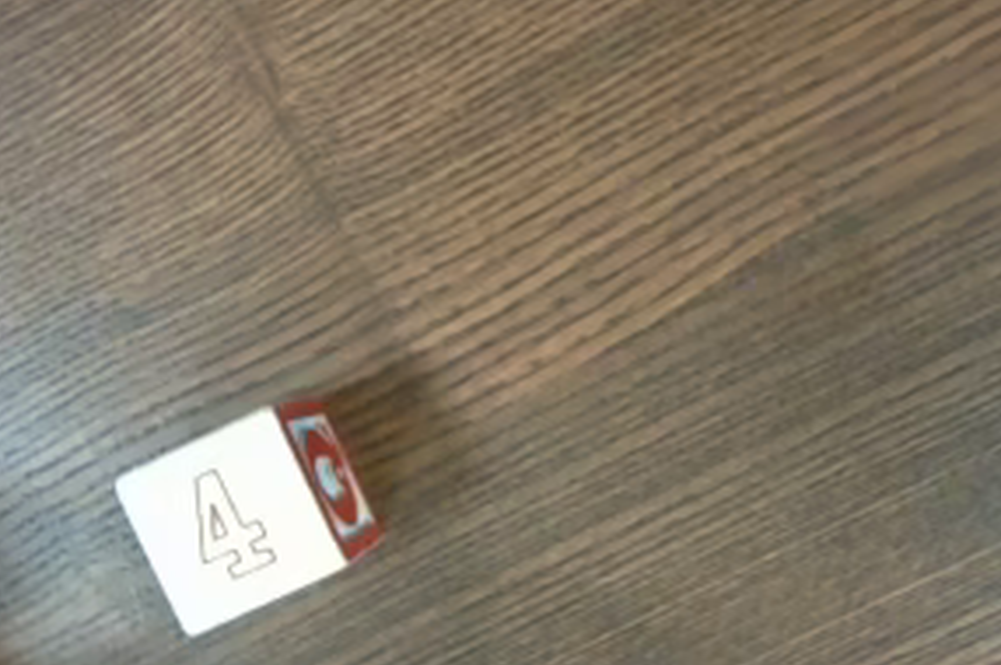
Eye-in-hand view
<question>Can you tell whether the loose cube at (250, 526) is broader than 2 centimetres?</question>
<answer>Yes</answer>
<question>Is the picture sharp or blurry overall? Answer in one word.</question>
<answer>Blurry</answer>
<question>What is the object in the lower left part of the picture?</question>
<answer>It is a cube with the number 4 outlined on its white top face.</answer>
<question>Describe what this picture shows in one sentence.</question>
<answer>A small cube with a white face showing an outlined number 4 and a red patterned side sits on a brown wood-grain surface.</answer>
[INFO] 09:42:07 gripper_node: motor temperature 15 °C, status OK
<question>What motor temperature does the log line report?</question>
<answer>The log line reports a motor temperature of 15 °C.</answer>
